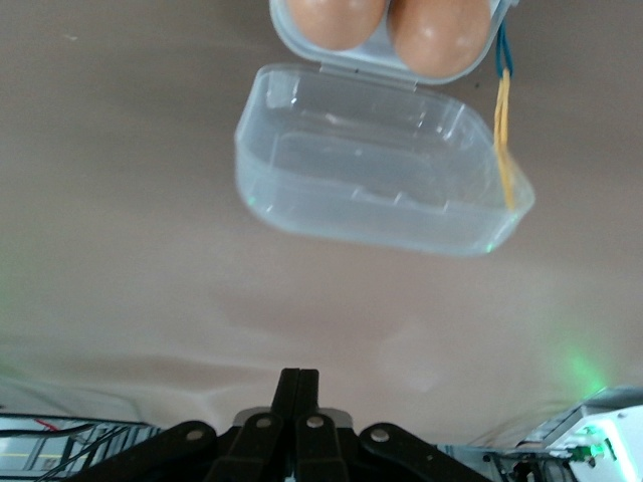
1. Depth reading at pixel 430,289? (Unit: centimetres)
36.7 centimetres
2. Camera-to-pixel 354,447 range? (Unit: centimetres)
11.2 centimetres
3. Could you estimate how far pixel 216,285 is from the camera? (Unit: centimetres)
35.8 centimetres
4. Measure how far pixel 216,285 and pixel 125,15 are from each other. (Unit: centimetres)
22.4 centimetres
